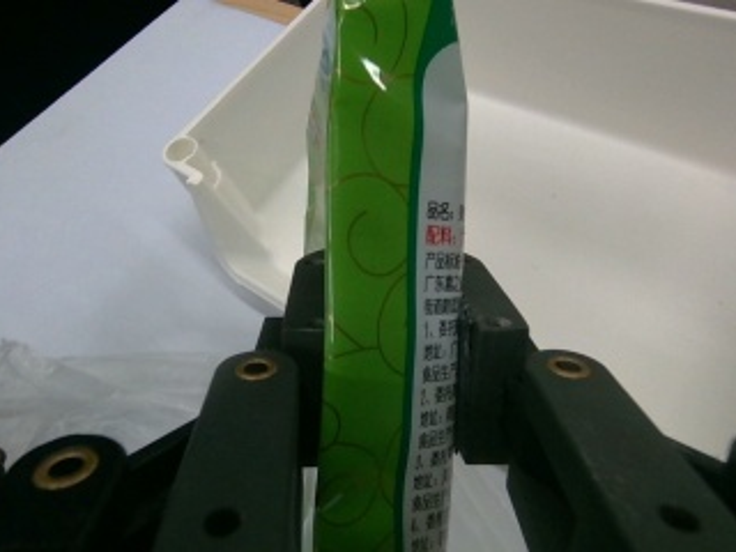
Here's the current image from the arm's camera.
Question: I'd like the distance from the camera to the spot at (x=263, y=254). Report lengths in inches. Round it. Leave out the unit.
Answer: 12

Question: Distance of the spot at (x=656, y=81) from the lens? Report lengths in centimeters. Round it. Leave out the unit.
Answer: 27

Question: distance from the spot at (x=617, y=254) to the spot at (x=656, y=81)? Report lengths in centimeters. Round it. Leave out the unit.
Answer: 9

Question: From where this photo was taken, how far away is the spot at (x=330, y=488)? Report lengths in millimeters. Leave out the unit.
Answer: 77

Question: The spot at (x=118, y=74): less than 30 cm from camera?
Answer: no

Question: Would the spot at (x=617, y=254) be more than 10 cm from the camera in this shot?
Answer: yes

